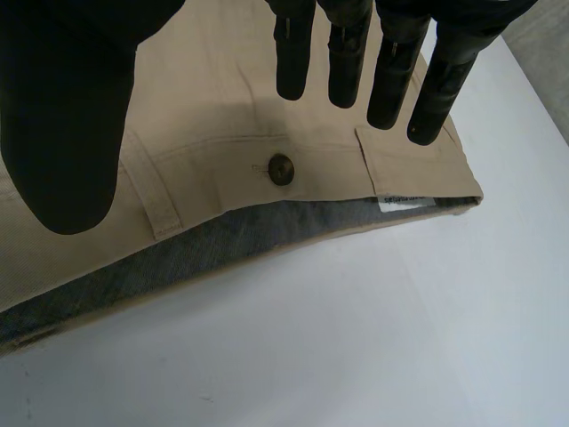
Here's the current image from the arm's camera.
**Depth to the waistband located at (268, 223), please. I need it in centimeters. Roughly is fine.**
20 centimetres

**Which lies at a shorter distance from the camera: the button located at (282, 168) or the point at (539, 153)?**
the button located at (282, 168)

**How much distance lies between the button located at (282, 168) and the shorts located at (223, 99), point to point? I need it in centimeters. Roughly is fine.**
5 centimetres

